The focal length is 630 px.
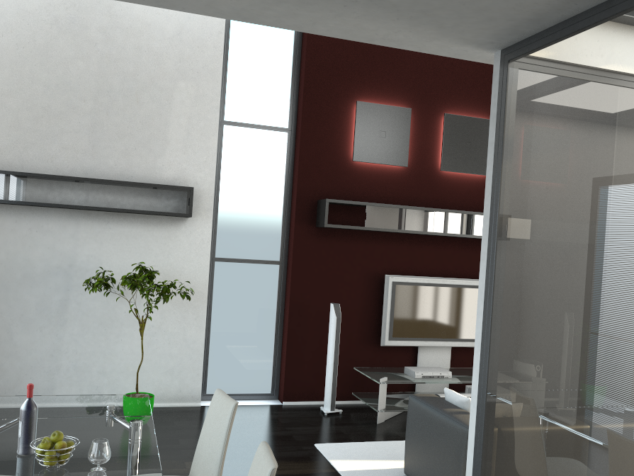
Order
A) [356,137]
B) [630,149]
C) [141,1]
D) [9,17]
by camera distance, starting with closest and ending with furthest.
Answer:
[630,149]
[141,1]
[9,17]
[356,137]

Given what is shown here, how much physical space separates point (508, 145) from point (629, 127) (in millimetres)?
655

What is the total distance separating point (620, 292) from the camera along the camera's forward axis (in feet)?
6.56

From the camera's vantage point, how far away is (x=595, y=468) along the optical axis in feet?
6.71

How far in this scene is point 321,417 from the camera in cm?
650

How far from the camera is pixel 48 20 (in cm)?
615

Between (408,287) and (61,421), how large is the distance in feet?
14.6

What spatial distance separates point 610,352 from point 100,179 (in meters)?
5.10

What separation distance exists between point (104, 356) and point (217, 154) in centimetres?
241

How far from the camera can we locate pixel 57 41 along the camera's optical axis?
618 cm

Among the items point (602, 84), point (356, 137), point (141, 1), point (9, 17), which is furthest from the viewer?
point (356, 137)

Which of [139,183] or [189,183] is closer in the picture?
[139,183]

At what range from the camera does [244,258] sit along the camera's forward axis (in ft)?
22.9

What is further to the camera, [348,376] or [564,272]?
[348,376]

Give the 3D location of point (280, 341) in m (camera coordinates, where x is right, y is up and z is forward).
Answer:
(-0.41, -1.18, 7.10)

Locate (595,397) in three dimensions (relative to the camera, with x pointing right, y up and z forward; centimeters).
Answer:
(92, -53, 207)

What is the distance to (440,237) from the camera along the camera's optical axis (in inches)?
294

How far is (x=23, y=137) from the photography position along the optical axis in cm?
610

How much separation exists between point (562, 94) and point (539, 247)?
1.89 feet

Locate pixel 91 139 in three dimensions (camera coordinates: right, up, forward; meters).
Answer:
(-2.25, 0.98, 6.28)

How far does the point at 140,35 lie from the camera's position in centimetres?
641

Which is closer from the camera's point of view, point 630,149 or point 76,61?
point 630,149

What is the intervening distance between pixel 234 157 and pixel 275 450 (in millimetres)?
3173
